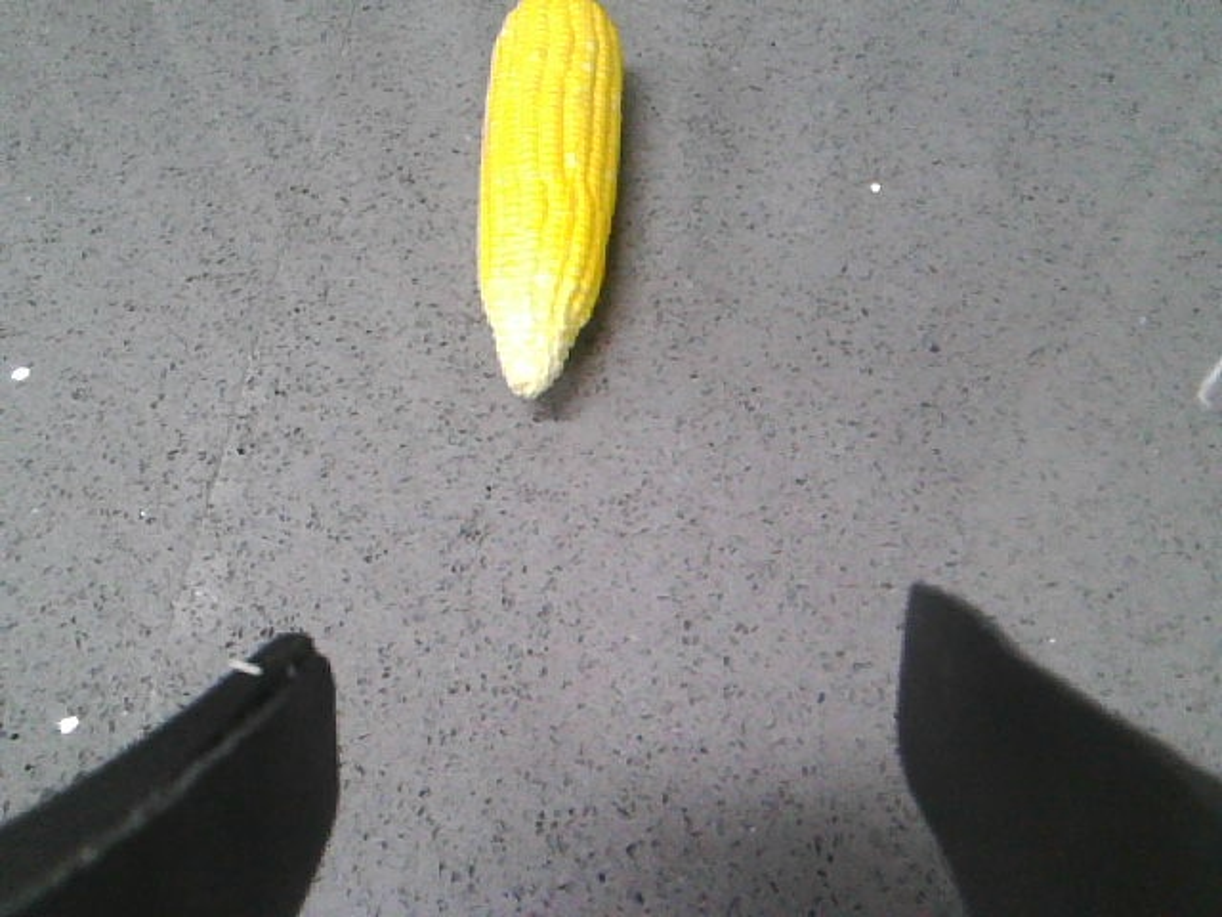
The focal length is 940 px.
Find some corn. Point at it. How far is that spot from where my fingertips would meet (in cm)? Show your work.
Where the fingertips would meet: at (629, 694), depth ≈ 11.7 cm
Corn: at (548, 167), depth ≈ 31.6 cm
Forward = object depth − fingertip depth = 31.6 − 11.7 = 19.9 cm
Right of the fingertips ≈ -2.2 cm
Down from the fingertips ≈ -12.2 cm
Total distance = √(forward² + right² + down²) = √(19.9² + (-2.2)² + (-12.2)²) = 23.4 cm
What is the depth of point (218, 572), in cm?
28.4
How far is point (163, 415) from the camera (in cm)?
31.7
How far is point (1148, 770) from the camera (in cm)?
7.8
